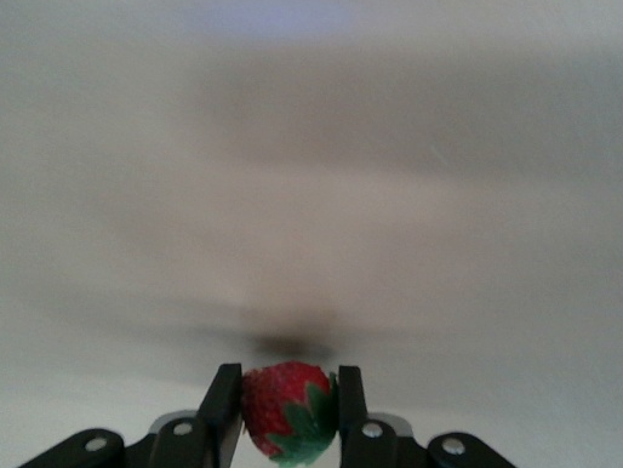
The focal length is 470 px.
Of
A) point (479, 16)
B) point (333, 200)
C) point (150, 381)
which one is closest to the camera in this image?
point (479, 16)

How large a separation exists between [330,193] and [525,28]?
0.07 metres

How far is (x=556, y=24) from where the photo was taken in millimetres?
113

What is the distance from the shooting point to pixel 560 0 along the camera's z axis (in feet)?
0.36

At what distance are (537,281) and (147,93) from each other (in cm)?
12.9

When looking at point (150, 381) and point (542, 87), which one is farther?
point (150, 381)

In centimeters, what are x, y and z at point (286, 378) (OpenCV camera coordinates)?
(-0.8, 4.5, 14.6)

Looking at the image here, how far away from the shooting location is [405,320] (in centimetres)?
15.6

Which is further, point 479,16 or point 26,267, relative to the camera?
point 26,267

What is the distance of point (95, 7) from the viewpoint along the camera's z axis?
118 millimetres

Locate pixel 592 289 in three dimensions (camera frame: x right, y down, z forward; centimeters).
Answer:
(8.9, 1.8, 14.7)

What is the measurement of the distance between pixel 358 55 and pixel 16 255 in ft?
0.41

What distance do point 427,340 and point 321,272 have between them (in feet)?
0.15

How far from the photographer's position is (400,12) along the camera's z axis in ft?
0.37

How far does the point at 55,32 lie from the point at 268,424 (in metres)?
0.12

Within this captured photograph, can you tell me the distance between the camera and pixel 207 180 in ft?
0.45

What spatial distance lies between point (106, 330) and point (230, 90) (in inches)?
3.81

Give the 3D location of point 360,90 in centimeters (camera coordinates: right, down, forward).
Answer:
(1.3, -3.8, 12.3)

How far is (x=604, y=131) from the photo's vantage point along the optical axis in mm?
124

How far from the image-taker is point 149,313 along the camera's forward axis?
6.34 inches

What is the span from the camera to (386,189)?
5.34 inches

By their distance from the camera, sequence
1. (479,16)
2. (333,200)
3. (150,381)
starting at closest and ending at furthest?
1. (479,16)
2. (333,200)
3. (150,381)

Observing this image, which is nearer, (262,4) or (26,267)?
(262,4)
